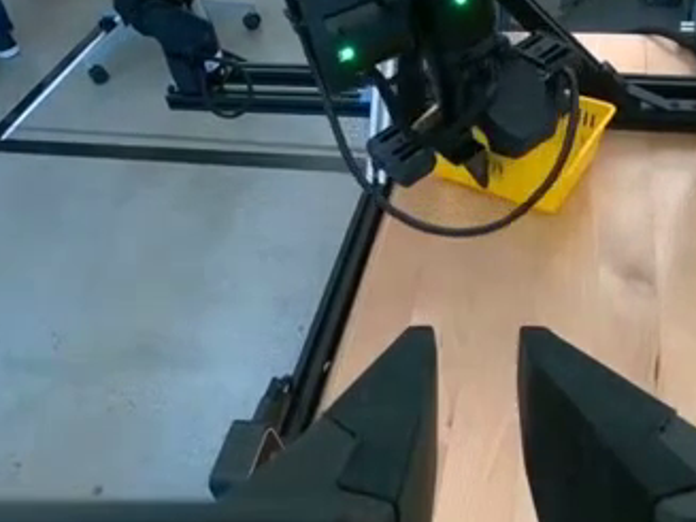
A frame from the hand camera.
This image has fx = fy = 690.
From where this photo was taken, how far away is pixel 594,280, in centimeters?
It's 53.4 cm away.
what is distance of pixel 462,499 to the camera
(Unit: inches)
Its depth is about 16.8 in.
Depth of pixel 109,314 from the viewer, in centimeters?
It's roughly 162.3 cm from the lens.
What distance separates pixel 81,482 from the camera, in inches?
Its depth is about 52.2 in.
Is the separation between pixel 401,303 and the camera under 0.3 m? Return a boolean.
false
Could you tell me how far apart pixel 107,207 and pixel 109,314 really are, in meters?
About 0.410 m apart.
